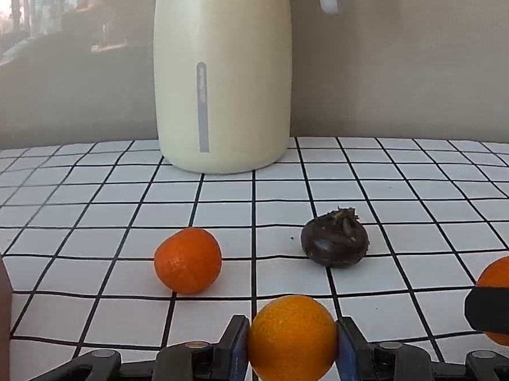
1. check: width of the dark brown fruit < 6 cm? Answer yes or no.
yes
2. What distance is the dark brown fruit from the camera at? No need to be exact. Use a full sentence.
The z-distance from the camera to the dark brown fruit is 26 cm.
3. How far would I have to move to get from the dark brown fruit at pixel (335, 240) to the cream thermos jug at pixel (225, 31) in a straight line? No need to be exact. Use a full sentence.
The 3D distance between the dark brown fruit and the cream thermos jug comes to 20 cm.
